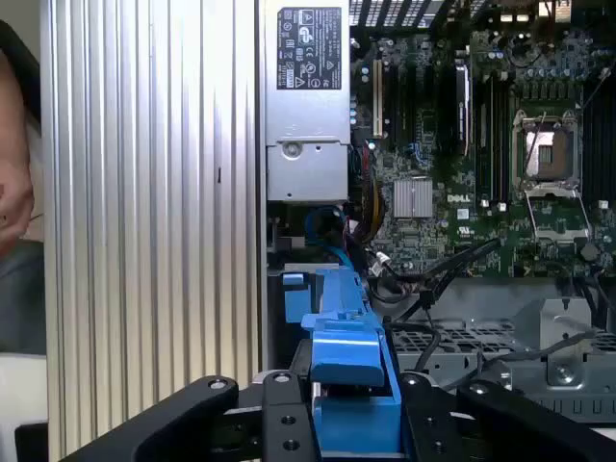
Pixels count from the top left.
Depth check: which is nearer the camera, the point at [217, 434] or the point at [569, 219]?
The point at [217, 434].
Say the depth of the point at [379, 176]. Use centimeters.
43.7 centimeters.
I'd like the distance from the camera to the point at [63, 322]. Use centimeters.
47.0 centimeters.
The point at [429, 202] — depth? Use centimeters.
43.0 centimeters.
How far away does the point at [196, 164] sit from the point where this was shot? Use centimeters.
46.3 centimeters.
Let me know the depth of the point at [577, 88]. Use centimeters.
43.0 centimeters.
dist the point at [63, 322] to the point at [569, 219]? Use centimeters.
62.3 centimeters.
